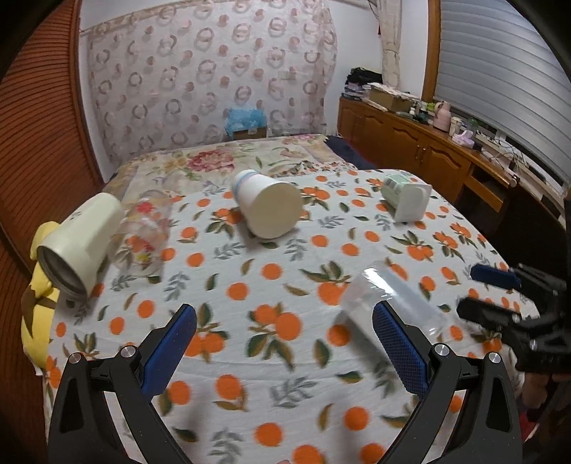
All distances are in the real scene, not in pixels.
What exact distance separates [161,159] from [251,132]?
887mm

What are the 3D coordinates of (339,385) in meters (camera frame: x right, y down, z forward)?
(0.044, 0.114, 0.145)

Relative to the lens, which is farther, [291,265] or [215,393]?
[291,265]

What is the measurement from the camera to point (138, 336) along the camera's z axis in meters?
0.162

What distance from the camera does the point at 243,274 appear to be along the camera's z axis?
0.225 meters

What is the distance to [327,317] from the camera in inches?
7.54

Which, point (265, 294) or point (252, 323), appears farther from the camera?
point (265, 294)

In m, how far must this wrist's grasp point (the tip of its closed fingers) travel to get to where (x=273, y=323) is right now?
0.068

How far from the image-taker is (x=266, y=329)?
0.596 ft

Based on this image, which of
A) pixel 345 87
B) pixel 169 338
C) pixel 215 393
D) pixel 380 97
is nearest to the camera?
pixel 169 338

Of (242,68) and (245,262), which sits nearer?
(245,262)

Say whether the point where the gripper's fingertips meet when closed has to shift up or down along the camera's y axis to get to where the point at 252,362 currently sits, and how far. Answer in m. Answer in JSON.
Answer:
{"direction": "down", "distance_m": 0.063}

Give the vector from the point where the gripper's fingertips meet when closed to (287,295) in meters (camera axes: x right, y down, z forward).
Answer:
(0.002, 0.016, 0.077)

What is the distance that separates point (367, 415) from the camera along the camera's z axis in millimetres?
124

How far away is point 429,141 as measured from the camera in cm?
110.7

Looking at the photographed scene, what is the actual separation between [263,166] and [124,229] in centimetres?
91.3

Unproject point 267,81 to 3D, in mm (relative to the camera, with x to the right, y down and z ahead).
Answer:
(-159, -1467, 1603)

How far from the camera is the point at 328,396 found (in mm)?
139

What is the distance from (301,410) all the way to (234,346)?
7.7 cm

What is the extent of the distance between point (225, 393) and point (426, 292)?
227 mm

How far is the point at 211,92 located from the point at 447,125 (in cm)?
195.4

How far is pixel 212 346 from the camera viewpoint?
0.167m

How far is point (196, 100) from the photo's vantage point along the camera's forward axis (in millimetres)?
1531

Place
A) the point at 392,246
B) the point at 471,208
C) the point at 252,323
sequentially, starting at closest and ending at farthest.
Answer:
the point at 252,323 < the point at 392,246 < the point at 471,208

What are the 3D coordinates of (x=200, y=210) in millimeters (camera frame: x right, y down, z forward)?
(-124, -47, 303)

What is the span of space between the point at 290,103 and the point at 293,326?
2.125 metres

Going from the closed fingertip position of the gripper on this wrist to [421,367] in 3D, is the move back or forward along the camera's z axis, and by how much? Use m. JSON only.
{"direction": "back", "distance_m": 0.072}
